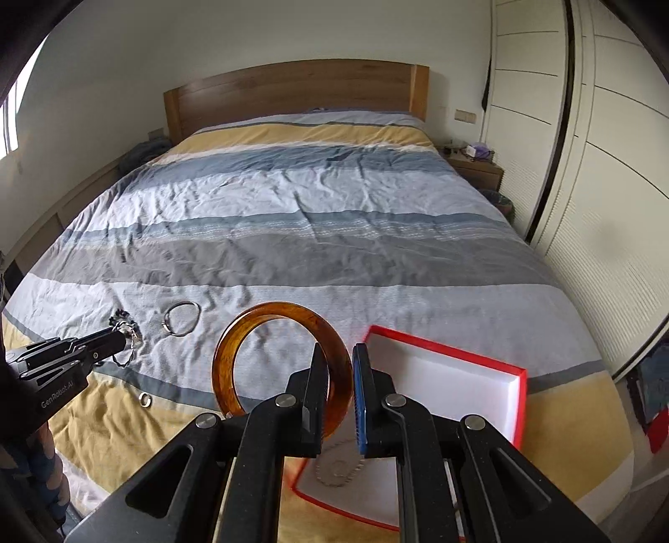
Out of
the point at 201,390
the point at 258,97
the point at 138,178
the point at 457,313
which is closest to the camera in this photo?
the point at 201,390

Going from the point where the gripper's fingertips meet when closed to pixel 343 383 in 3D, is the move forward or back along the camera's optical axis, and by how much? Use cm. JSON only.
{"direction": "back", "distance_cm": 2.1}

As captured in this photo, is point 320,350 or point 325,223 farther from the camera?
point 325,223

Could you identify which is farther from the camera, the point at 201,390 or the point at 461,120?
the point at 461,120

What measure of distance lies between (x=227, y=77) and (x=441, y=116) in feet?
4.934

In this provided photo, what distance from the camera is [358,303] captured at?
1.200ft

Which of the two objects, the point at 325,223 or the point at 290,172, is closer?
the point at 325,223

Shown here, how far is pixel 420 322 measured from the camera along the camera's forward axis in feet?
1.111

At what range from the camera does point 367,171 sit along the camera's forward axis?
0.802 meters

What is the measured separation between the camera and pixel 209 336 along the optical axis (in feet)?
1.073

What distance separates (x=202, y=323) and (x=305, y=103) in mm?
1588

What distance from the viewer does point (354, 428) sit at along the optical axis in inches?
9.67

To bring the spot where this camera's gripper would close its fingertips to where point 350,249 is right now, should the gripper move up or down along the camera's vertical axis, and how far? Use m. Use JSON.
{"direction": "up", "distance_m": 0.101}

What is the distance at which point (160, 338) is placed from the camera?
319mm

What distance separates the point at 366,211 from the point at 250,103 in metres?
1.427

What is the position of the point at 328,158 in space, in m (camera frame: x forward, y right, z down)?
(0.896, -0.047, -0.480)

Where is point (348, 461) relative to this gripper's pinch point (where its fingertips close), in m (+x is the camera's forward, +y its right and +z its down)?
(0.091, 0.008, 0.145)

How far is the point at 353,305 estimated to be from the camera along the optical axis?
364mm

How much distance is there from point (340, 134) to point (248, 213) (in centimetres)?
83.6

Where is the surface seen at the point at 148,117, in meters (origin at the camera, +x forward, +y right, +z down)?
(1.272, -1.513, -1.317)

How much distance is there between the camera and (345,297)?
0.375 metres

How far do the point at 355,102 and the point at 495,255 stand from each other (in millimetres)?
1441

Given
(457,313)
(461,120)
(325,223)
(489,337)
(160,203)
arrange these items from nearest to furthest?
(489,337) < (457,313) < (325,223) < (160,203) < (461,120)

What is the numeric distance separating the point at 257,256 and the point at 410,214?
1.186ft

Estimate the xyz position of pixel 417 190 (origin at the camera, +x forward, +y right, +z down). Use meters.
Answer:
(0.697, 0.226, -0.276)

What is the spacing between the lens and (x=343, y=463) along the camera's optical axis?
218 millimetres

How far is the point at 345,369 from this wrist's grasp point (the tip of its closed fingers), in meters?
0.019
